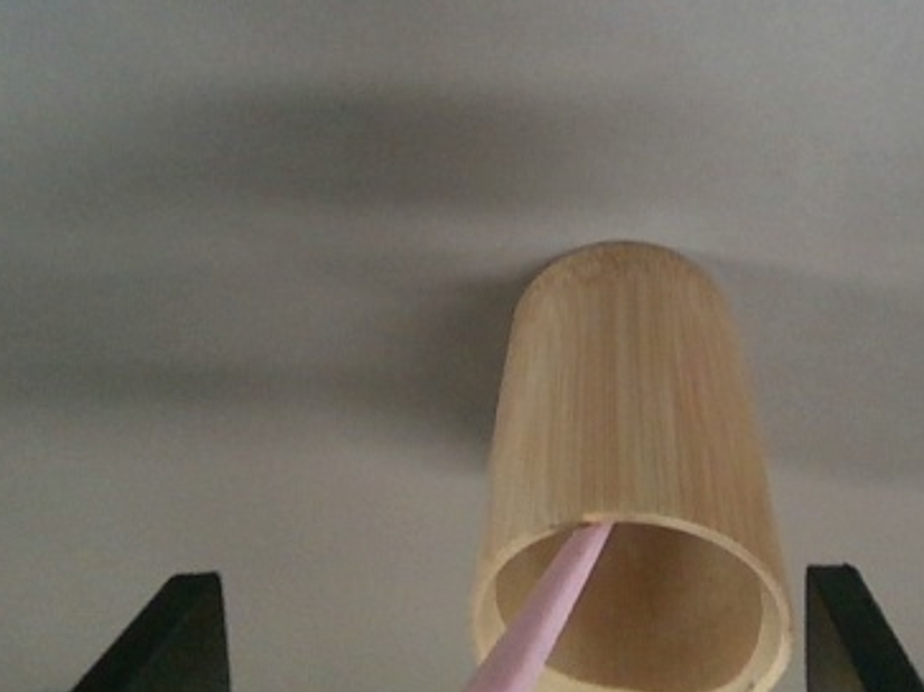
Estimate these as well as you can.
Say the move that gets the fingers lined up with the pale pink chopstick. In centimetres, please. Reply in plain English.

Shift 0.2 cm right and 3.7 cm down.

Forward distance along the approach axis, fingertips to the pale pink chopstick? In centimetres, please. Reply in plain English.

About 4.5 cm.

